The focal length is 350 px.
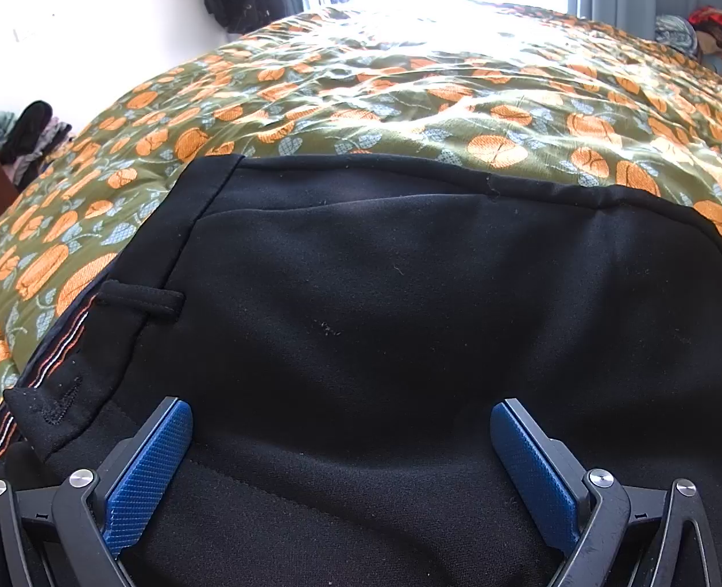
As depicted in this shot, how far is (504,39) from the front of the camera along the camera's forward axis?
0.43 metres

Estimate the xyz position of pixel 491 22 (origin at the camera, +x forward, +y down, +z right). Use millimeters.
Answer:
(578, -603, 302)

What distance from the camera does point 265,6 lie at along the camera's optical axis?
1.58 m

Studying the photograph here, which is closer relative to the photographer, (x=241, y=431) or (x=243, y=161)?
(x=241, y=431)

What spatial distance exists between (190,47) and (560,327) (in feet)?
7.82

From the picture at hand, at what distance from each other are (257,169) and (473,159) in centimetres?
11.8

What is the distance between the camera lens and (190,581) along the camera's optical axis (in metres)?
0.06

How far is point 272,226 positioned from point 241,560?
0.12 metres

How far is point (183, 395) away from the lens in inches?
4.21

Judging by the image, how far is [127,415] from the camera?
103 millimetres

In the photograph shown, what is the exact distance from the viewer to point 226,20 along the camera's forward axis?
5.428ft

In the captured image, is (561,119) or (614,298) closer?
(614,298)

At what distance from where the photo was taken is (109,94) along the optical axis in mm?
1257

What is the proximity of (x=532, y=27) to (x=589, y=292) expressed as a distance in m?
0.79

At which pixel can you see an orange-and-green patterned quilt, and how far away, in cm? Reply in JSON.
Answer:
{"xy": [401, 100], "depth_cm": 25.0}

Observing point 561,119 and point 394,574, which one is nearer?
point 394,574

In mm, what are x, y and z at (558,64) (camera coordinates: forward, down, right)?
(337, -296, 260)

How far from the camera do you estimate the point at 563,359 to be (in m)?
0.10
